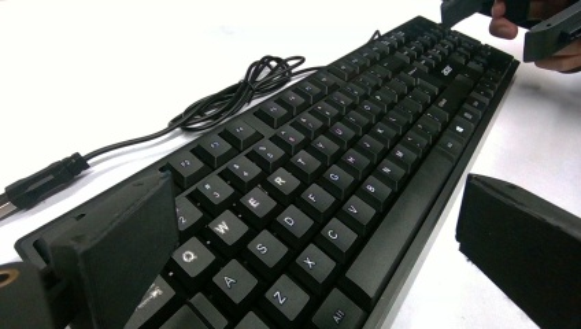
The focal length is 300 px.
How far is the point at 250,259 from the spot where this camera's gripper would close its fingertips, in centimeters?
4.4

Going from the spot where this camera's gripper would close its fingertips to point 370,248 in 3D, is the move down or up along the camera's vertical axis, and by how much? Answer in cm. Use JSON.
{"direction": "down", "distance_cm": 3.2}

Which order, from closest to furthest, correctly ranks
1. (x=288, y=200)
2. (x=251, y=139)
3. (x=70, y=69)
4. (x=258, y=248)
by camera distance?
(x=258, y=248), (x=288, y=200), (x=251, y=139), (x=70, y=69)

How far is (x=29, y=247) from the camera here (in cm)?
11.2

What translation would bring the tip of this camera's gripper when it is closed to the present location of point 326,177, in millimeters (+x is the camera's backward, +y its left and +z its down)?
(-45, -9, 1)

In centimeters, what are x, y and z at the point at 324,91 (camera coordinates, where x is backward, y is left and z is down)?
(-21.4, -2.5, -5.2)

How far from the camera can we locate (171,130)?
0.589 ft

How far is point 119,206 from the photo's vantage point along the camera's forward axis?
6.7 cm

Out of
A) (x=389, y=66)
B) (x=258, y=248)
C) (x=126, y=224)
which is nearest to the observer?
(x=126, y=224)

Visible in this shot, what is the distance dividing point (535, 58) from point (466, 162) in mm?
83

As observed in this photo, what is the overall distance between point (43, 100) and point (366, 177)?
211 mm

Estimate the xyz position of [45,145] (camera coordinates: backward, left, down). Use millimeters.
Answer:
(-168, 139, -10)

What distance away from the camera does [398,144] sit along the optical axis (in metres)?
0.187

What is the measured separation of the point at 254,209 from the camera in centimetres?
13.7

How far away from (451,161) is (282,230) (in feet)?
0.402

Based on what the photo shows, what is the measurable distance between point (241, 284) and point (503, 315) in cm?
12.6

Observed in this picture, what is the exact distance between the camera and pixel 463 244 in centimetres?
7.7

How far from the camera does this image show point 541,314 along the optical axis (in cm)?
5.9

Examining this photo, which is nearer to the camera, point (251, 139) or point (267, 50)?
point (251, 139)

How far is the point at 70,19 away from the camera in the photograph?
26.6 cm

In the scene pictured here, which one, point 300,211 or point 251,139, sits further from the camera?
point 251,139

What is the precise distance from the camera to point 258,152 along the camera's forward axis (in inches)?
6.31

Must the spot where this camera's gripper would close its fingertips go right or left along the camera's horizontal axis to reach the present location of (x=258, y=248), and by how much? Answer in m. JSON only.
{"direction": "left", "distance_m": 0.024}

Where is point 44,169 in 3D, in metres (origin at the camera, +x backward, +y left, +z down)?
(-0.147, 0.122, 0.003)

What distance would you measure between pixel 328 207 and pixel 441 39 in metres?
0.285

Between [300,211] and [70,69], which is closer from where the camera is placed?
[300,211]

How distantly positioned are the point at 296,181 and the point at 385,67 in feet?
0.508
